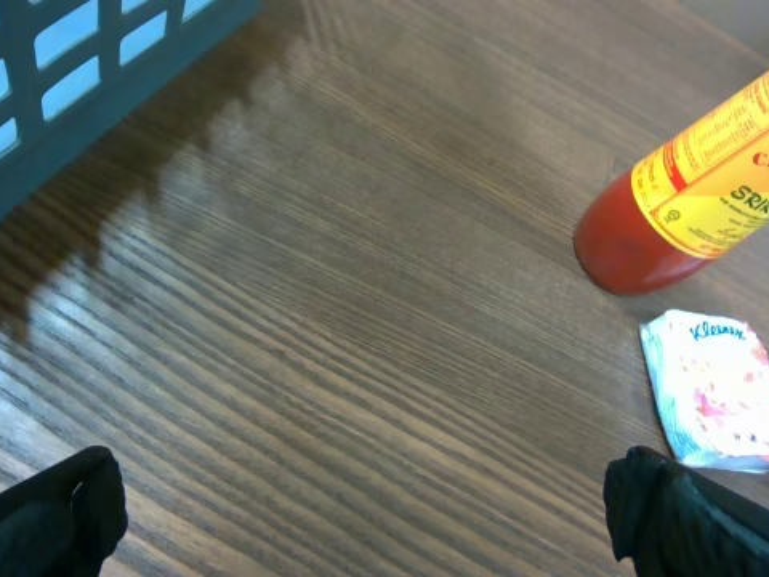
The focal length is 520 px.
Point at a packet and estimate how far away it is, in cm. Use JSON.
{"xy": [726, 417], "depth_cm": 23.4}
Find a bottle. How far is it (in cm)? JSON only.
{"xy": [764, 149], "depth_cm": 20.0}
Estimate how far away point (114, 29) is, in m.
0.168
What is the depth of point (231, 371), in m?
0.197
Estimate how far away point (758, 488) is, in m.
0.255
